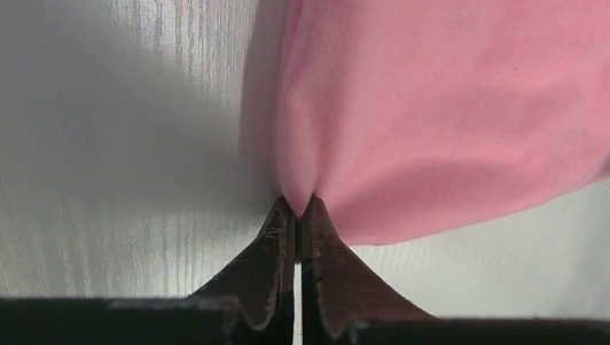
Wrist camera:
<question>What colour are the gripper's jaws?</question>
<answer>The gripper's jaws are dark, close to black.</answer>
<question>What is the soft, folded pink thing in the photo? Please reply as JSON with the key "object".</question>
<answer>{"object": "piece of fabric"}</answer>
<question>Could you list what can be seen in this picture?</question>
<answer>A piece of pink fabric, a pale surface beneath it, and the dark jaws of a gripper.</answer>
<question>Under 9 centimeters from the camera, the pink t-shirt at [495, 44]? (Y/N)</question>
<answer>N</answer>
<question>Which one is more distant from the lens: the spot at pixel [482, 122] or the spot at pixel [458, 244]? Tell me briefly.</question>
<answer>My answer is the spot at pixel [458, 244].</answer>
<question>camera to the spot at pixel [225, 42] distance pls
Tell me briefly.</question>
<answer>11.3 centimeters from the camera.</answer>
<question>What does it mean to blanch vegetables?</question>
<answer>Boil them briefly, then cool in ice water.</answer>
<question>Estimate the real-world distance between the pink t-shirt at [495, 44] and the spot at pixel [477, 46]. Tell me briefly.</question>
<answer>Estimated: 0.8 centimeters.</answer>
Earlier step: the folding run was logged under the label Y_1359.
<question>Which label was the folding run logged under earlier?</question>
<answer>The folding run was logged under the label Y_1359.</answer>
